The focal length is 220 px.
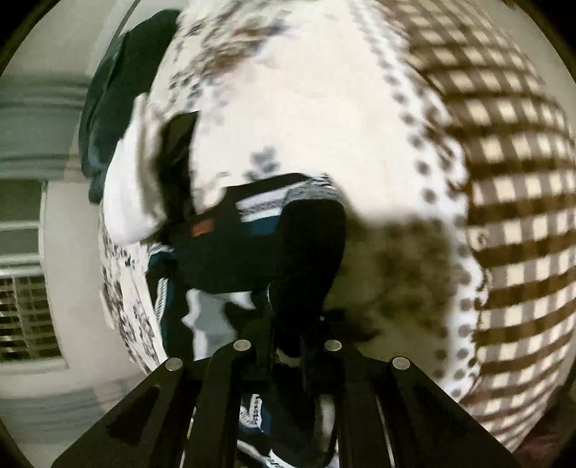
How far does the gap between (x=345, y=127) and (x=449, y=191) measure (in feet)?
0.287

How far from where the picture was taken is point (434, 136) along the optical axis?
108mm

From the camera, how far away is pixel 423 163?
4.55 inches

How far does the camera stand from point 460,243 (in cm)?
10.5

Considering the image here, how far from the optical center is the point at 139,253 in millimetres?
441

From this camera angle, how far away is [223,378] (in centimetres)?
5.9

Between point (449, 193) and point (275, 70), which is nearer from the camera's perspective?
point (449, 193)

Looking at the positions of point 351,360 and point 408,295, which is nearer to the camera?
point 351,360

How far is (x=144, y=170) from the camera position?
27.9cm

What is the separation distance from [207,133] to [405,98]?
0.233 meters

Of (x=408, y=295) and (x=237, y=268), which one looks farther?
(x=237, y=268)

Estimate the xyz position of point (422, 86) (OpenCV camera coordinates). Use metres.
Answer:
(0.098, -0.113, 0.105)

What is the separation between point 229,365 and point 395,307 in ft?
0.378

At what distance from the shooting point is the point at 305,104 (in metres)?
0.162

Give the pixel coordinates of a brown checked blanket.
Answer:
[511, 187]

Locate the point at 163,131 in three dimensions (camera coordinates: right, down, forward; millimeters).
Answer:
(-207, -190, 298)

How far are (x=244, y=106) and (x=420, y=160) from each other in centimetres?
18.9

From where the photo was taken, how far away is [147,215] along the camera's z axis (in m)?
0.283

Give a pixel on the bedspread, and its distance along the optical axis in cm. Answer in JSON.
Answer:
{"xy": [306, 108], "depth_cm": 16.2}
